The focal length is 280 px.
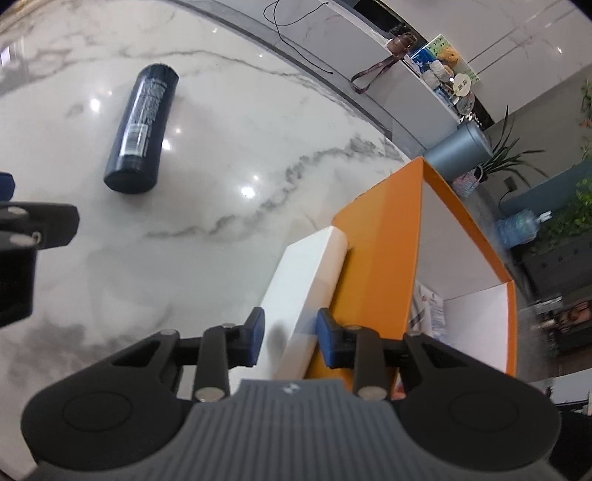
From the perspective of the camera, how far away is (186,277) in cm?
18.7

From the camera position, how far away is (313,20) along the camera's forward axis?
106.4 centimetres

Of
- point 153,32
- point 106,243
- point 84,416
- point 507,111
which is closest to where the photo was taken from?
point 84,416

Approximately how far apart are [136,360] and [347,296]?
12.9 centimetres

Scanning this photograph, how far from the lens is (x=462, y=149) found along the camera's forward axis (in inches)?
49.04

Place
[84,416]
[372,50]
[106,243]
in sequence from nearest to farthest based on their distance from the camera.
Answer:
[84,416] < [106,243] < [372,50]

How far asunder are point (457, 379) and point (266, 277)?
175 millimetres

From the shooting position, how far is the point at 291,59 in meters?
1.118

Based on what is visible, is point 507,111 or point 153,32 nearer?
point 153,32

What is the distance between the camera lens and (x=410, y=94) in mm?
1276

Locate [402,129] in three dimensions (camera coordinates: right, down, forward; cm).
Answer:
(65.8, -71.1, 145.2)

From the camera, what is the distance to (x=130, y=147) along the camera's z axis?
0.529 feet

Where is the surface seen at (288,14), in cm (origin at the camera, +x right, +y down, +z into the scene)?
(-2.2, -121.6, 105.6)

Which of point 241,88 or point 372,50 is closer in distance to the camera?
point 241,88

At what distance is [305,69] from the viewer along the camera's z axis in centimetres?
114.3

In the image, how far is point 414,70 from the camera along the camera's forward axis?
1.204m

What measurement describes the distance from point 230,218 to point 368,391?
184 mm

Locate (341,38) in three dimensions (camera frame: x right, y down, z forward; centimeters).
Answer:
(25.5, -109.5, 111.9)

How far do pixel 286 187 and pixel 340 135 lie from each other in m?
0.142

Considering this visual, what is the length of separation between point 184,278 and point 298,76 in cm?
33.4

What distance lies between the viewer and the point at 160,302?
0.172 meters

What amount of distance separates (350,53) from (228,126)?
1.355 metres

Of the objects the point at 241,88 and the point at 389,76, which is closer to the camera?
the point at 241,88
